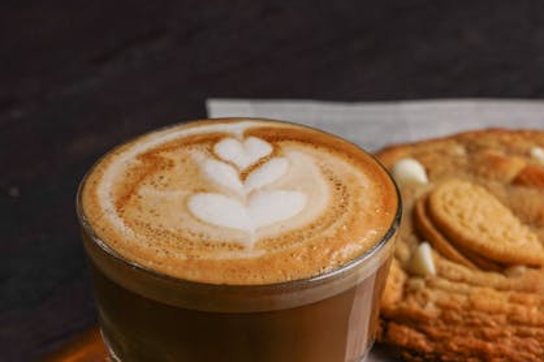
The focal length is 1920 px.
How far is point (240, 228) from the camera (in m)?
0.46
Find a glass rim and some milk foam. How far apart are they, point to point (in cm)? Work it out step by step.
Glass rim: at (227, 285), depth ≈ 44.4 cm
Milk foam: at (238, 201), depth ≈ 47.1 cm
Offset across the image ≈ 2.2 cm
Depth offset = 47.1 - 44.4 = 2.7 cm
Total distance = √(offset across the image² + depth offset²) = √(2.2² + 2.7²) = 3.5 cm
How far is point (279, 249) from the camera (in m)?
0.46
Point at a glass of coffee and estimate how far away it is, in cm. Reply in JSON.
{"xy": [238, 306], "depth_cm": 44.8}
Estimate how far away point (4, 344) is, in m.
0.59
